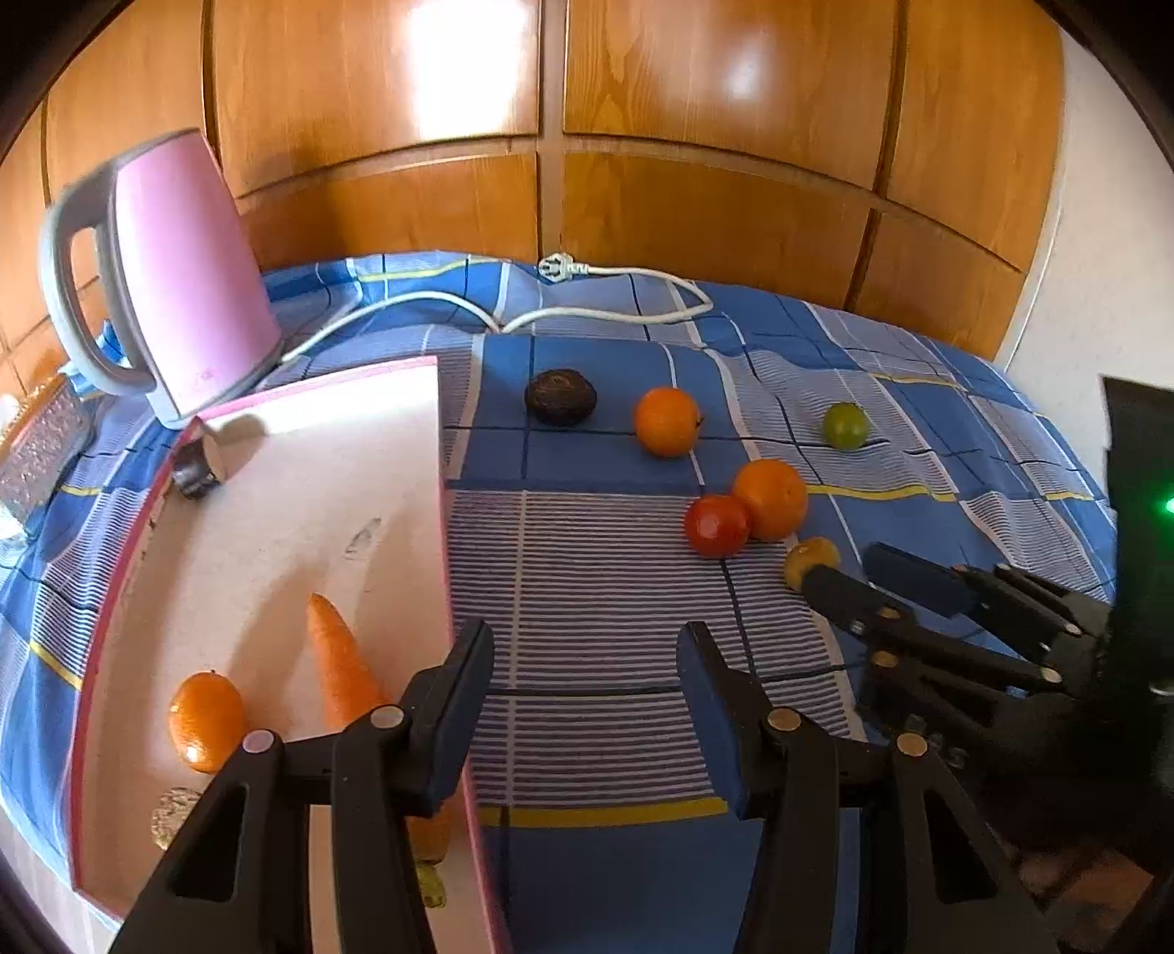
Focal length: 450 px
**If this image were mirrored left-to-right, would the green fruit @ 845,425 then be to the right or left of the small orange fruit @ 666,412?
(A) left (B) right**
A

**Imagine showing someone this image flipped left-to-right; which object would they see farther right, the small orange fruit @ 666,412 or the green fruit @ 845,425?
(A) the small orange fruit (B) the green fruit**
A

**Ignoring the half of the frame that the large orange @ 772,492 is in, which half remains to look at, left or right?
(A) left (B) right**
A

